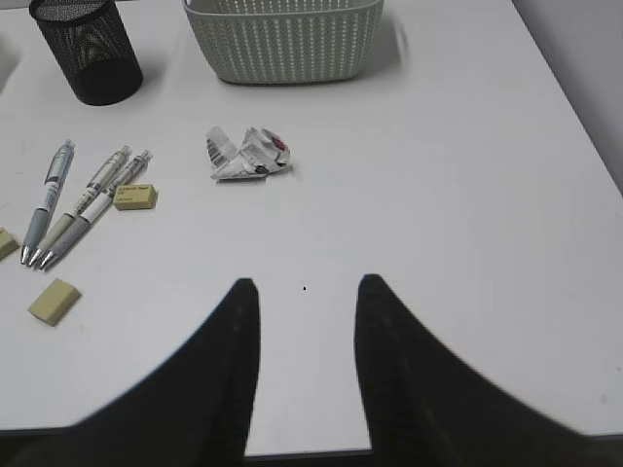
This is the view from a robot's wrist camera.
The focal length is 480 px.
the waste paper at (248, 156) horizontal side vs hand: left
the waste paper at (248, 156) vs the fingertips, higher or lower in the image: higher
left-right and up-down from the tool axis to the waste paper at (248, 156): left by 4.9 cm / down by 5.7 cm
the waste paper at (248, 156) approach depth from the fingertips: 32.0 cm
